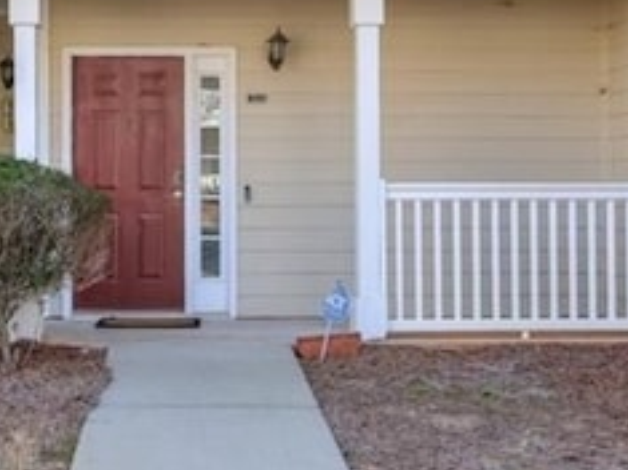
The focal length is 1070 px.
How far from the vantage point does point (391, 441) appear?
5186 millimetres

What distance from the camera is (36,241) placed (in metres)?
6.34

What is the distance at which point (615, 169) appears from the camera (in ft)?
28.4

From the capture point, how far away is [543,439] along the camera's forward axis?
533 cm

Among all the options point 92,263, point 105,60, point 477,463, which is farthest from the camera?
point 105,60

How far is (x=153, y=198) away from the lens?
8777 mm

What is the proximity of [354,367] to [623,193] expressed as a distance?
2205 millimetres

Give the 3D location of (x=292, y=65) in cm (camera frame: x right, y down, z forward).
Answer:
(-18, -140, 882)

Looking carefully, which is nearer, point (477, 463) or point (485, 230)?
point (477, 463)

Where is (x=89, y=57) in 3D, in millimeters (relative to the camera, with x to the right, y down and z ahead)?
(-1857, -1468, 8668)

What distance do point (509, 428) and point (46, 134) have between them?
4576 mm

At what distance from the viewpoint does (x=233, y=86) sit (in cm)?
880

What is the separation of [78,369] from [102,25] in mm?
3370

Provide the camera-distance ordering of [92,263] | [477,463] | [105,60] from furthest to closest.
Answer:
[105,60], [92,263], [477,463]

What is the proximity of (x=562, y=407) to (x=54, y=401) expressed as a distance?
2.69 meters

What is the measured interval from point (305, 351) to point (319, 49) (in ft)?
9.42

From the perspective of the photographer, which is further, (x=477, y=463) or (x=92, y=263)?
(x=92, y=263)

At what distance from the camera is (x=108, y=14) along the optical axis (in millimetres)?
8644

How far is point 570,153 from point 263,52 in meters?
2.64

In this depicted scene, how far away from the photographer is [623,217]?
765 centimetres

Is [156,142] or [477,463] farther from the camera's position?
[156,142]

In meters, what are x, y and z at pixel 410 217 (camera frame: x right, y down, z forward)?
(0.72, -0.14, 8.40)

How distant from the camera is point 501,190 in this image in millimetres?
7307
